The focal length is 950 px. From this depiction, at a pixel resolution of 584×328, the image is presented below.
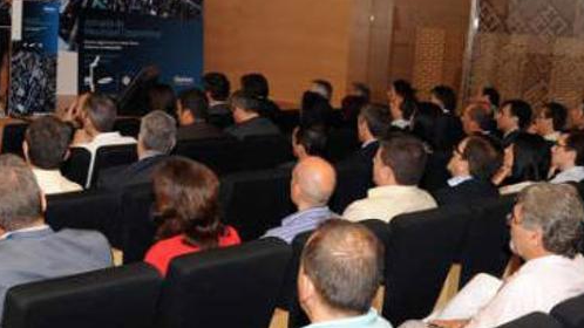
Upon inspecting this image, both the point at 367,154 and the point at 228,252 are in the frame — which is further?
the point at 367,154

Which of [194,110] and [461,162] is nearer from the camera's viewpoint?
[461,162]

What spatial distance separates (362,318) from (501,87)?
28.1ft

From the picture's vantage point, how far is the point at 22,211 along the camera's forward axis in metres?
2.87

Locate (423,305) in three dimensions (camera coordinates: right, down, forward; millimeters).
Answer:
(589, 632, 4253)

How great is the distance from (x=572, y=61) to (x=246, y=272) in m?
7.63

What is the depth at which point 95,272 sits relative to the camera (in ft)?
8.58

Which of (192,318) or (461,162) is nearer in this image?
(192,318)

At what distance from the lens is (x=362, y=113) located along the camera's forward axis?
6.30 meters

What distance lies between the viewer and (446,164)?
642 cm

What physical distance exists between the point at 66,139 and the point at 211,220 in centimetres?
110

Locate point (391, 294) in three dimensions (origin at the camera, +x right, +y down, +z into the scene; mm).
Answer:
(413, 546, 3967)

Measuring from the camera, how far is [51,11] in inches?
387

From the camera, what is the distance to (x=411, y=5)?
40.7 feet

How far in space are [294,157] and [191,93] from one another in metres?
0.87

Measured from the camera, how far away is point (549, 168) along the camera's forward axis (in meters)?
5.90

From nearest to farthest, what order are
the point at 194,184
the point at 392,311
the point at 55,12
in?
the point at 194,184 → the point at 392,311 → the point at 55,12

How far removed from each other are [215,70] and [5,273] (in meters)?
10.8

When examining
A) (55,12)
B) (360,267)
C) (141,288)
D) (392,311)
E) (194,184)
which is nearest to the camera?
(360,267)

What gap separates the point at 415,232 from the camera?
3873 mm

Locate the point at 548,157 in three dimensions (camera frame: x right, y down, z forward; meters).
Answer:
(1.52, -0.04, 5.73)

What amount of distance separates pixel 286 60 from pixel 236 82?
0.99 m

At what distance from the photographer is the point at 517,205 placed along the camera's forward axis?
3.21 m
